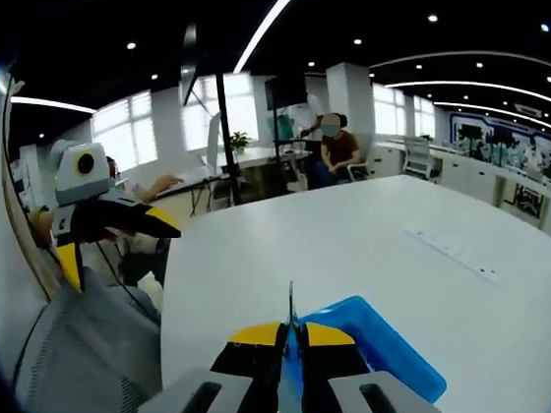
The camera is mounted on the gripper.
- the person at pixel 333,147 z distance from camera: 2.08 m
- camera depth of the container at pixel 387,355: 0.16 m
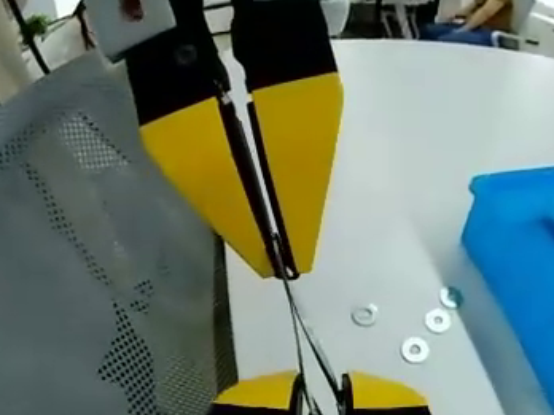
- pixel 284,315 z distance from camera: 0.19 m
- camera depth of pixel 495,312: 0.17 m
